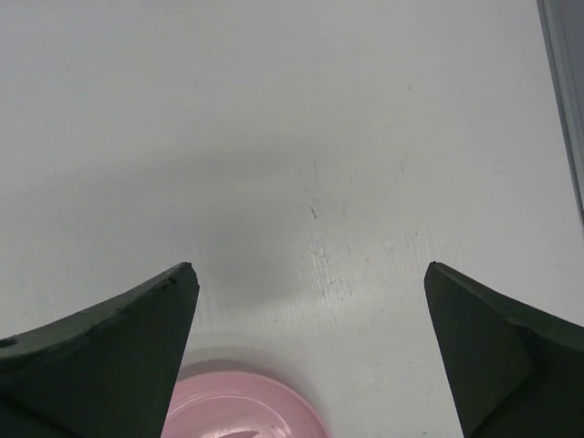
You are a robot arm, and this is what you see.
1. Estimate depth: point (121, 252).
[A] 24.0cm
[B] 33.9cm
B
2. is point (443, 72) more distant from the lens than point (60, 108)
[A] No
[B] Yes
B
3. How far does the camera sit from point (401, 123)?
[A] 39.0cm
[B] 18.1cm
A
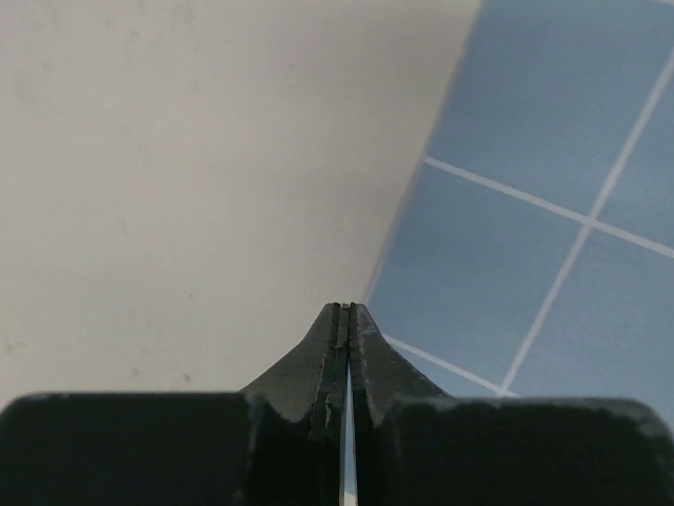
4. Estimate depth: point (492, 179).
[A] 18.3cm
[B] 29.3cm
A
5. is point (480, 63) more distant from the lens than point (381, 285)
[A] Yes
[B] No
B
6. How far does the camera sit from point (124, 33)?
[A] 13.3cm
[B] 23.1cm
B
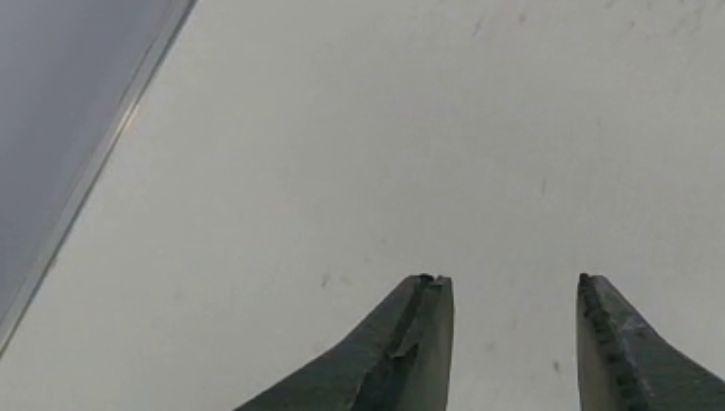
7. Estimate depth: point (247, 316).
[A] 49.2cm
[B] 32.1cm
A
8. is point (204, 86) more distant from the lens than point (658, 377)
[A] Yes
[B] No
A
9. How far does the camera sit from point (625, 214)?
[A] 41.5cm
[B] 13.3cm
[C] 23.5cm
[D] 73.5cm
A
